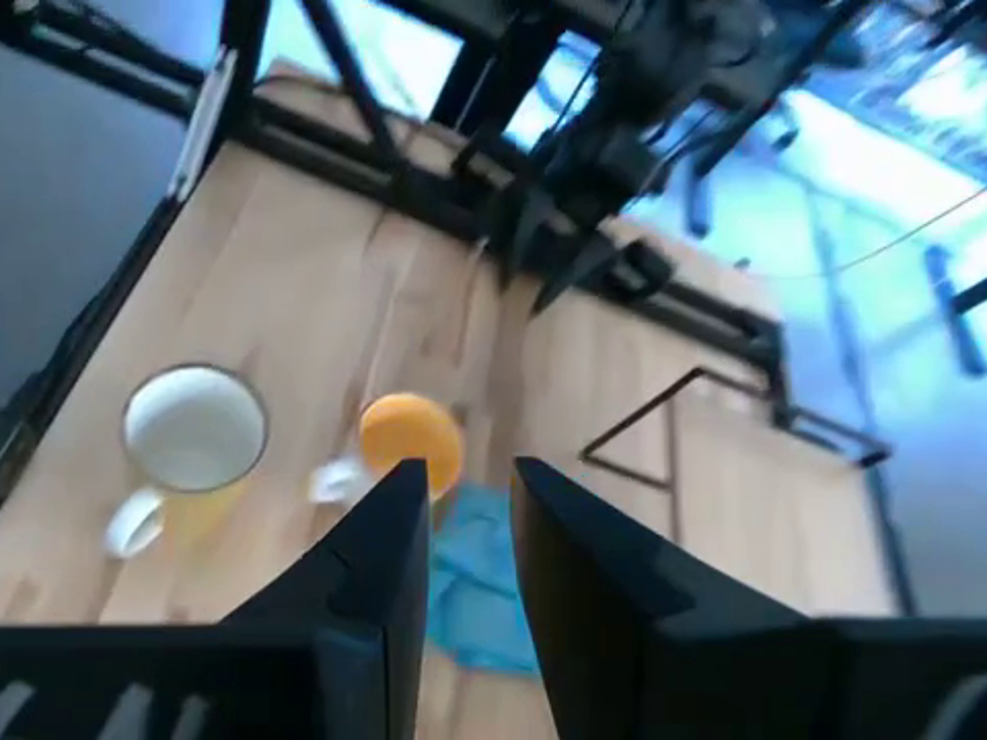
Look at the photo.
Input: How far left or right of the fingertips is the cream mug at (x=192, y=418)? I need it in millimetres.
Output: left by 161 millimeters
Input: At what distance from the camera does the cream mug at (x=192, y=418) appear? I need it in millimetres.
Output: ~455 millimeters
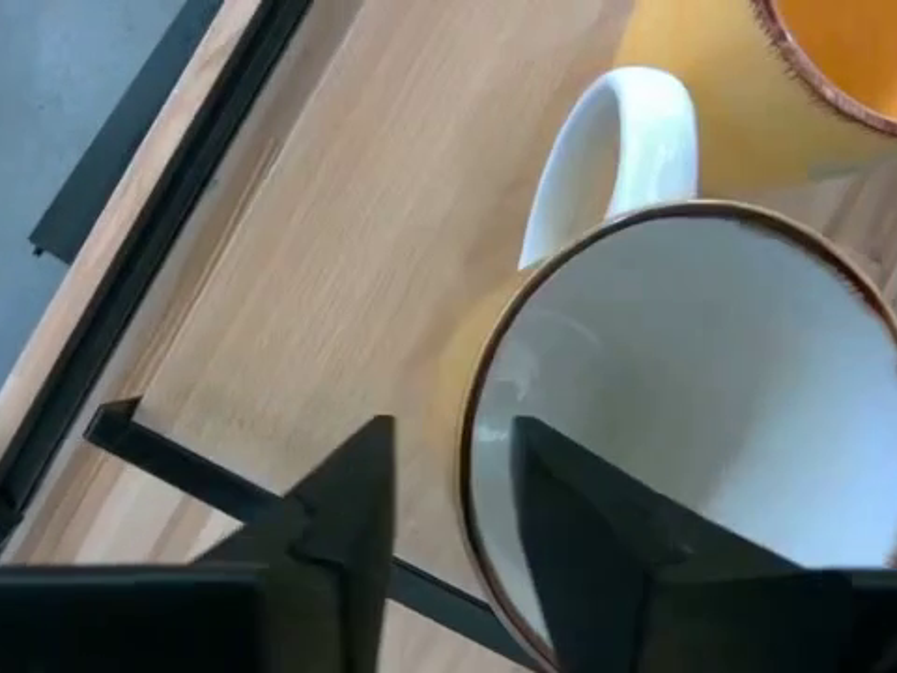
Input: How far left or right of the fingertips is the orange mug at (x=780, y=73)? I need it in millimetres.
Output: right by 70 millimeters
Input: At what distance from the camera does the handle at (x=638, y=109) appear? I need it in millimetres.
Output: ~121 millimeters
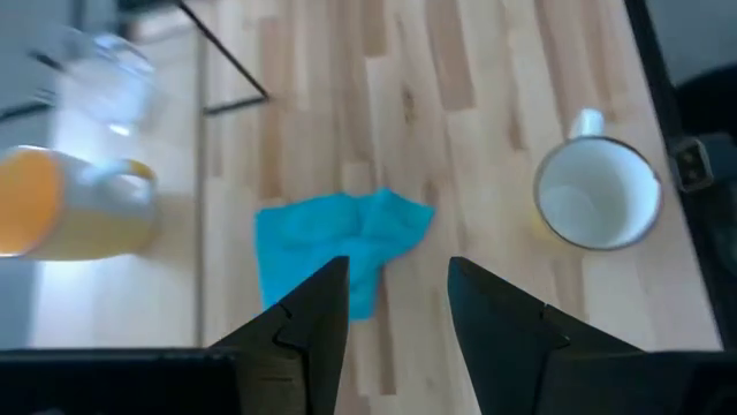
Input: How far left or right of the fingertips is the handle at (x=119, y=167)? I need it in millimetres.
Output: left by 223 millimeters
Input: At what distance from the camera does the handle at (x=119, y=167) appear? I need it in millimetres.
Output: ~311 millimeters
